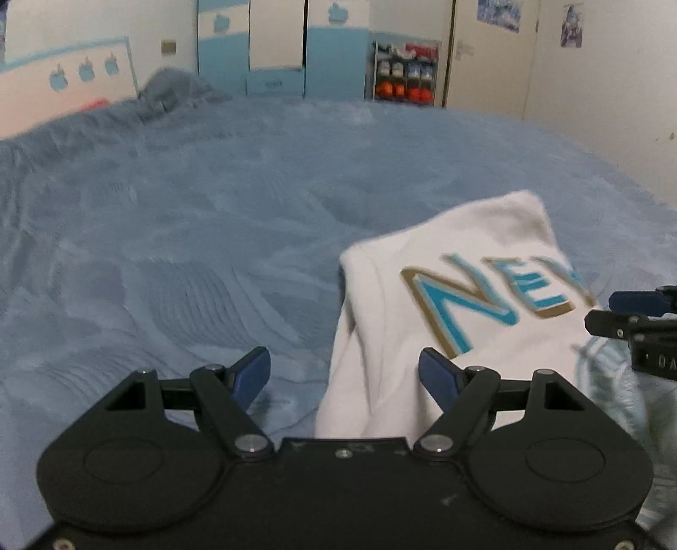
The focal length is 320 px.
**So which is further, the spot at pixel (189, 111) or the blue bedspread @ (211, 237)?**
the spot at pixel (189, 111)

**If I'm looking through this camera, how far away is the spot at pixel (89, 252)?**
26.7 cm

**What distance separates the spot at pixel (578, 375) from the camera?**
16.8 cm

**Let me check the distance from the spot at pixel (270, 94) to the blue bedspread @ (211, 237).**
199.6 cm

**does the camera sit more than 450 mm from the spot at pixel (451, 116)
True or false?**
true

